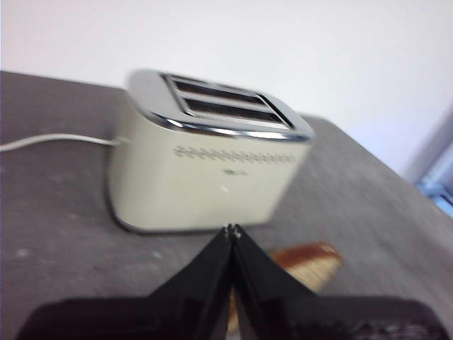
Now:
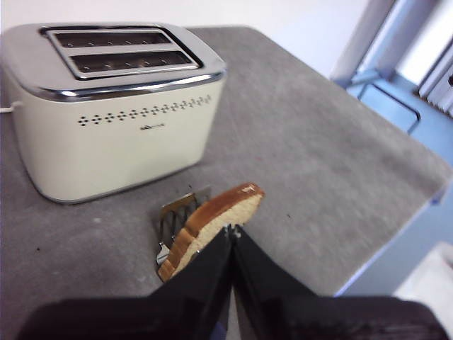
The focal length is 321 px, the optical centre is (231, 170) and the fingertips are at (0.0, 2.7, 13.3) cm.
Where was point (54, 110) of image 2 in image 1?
[158, 134]
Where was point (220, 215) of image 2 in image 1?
[294, 268]
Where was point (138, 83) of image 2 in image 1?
[234, 129]
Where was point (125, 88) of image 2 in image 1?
[222, 130]
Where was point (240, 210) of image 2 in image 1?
[315, 273]
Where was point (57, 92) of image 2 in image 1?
[166, 119]
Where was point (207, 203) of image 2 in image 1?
[281, 251]
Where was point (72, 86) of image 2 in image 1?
[179, 118]
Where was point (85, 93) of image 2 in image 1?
[188, 126]
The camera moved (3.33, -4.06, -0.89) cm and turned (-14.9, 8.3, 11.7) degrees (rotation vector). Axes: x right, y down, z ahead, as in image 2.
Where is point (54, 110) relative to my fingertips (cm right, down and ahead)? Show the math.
In image 1: (158, 134)
Lens distortion: small
Without the rotation = (158, 134) rotated by (14.9, -8.3, -11.7) degrees = (85, 64)
Parallax in y = 64 - 110 = -46 px
Pixels from centre = 64 - 170 = -106 px
Depth = (focal length * move down - pixels from centre * move ahead) / parallax = (321 * (-4.06) - (-106) * (-0.89)) / (-46) = (-1303.26 - 94.34) / (-46) = -1397.6 / (-46) = 30.4 cm
Right of the camera: about -16.6 cm
Down from the camera: about -5.6 cm
Offset = (right, down, depth) - fingertips = (-16.6, -5.6, 30.4) - (0.0, 2.7, 13.3) = (-16.6, -8.3, 17.1) cm
Would closing now pinch that exact spot? no
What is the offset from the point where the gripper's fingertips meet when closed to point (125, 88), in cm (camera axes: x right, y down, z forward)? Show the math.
In image 1: (222, 130)
Lens distortion: small
Without the rotation = (222, 130) rotated by (14.9, -8.3, -11.7) degrees = (155, 47)
Parallax in y = 47 - 88 = -41 px
Pixels from centre = 47 - 170 = -123 px
Depth = (focal length * move down - pixels from centre * move ahead) / parallax = (321 * (-4.06) - (-123) * (-0.89)) / (-41) = (-1303.26 - 109.47) / (-41) = -1412.73 / (-41) = 34.5 cm
Right of the camera = (x - centre x) * depth / focal length = (125 - 231) * 34.5 / 321 = -11.4 cm
Down from the camera = (y - centre y) * depth / focal length = (88 - 170) * 34.5 / 321 = -8.8 cm
Offset = (right, down, depth) - fingertips = (-11.4, -8.8, 34.5) - (0.0, 2.7, 13.3) = (-11.4, -11.5, 21.2) cm
Would closing now pinch that exact spot? no
